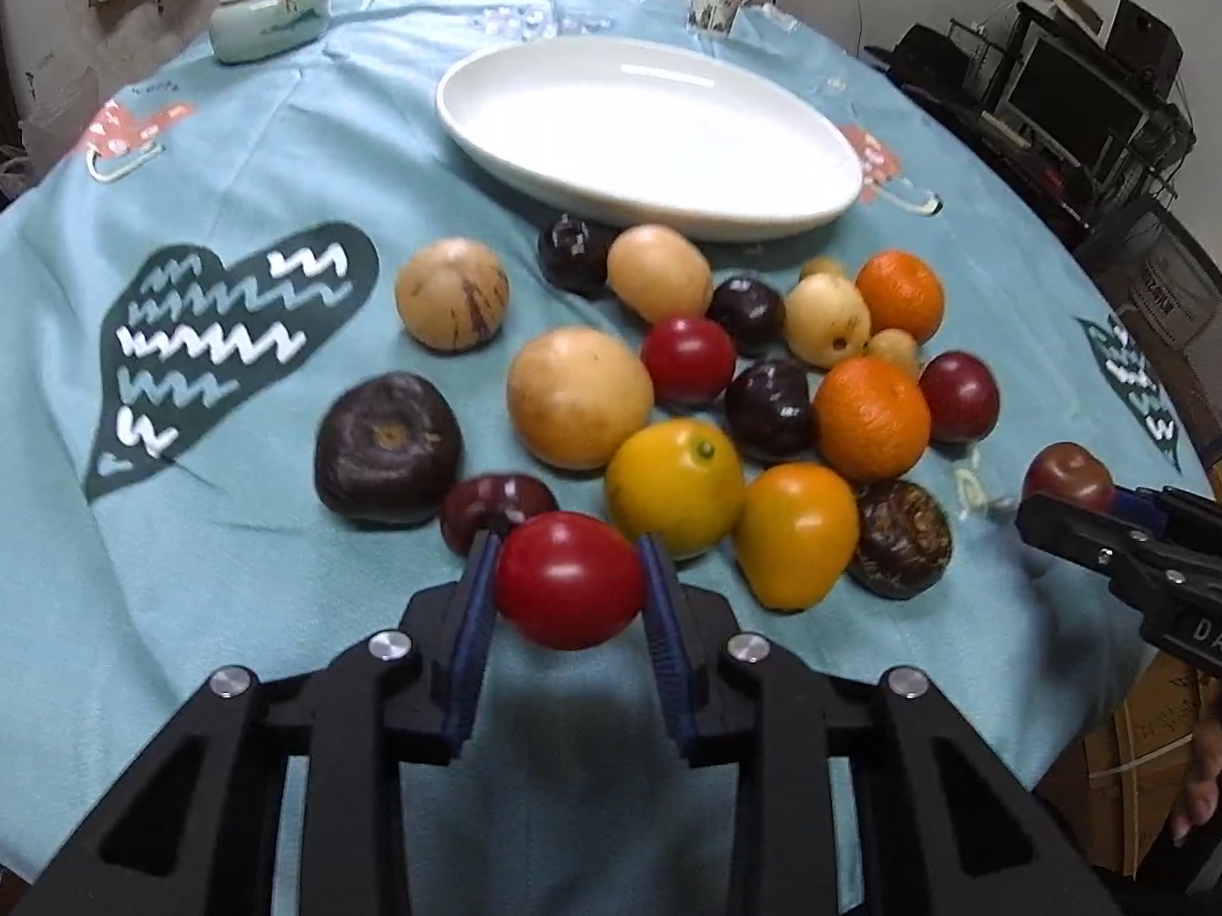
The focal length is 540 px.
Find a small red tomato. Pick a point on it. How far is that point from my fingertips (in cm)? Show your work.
Where the fingertips would meet: pixel (565, 547), depth ≈ 13.1 cm
Small red tomato: pixel (568, 580), depth ≈ 10.0 cm
Forward = object depth − fingertip depth = 10.0 − 13.1 = -3.1 cm
Right of the fingertips ≈ 0.1 cm
Down from the fingertips ≈ -0.2 cm
Distance = √(forward² + right² + down²) = √((-3.1)² + 0.1² + (-0.2)²) = 3.1 cm
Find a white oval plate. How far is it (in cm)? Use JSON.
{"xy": [622, 133], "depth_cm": 30.5}
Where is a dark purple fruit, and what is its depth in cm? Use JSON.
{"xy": [769, 399], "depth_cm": 16.7}
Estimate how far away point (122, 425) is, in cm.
15.8
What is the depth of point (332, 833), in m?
0.041
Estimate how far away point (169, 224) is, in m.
0.229
